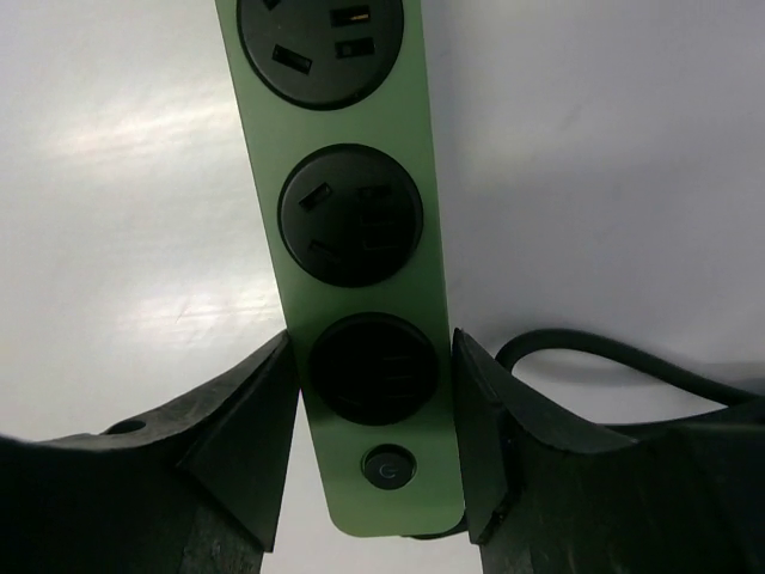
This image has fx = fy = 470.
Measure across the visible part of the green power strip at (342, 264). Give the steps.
Actual size ≈ 4.2 cm
Edges: (276, 271), (441, 255)
Size in pixels = √((441 − 276)² + (271 − 255)²) = 166 px
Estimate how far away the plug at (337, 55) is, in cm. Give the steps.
Actual size ≈ 3.2 cm
Edges: (248, 55), (397, 55)
Size in pixels = 397 − 248 = 149 px
Depth = focal length × actual size / size in pixels = 470 × 3.2 / 149 = 10.1 cm
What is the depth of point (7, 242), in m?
0.155
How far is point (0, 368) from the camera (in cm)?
17.5
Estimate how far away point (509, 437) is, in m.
0.072
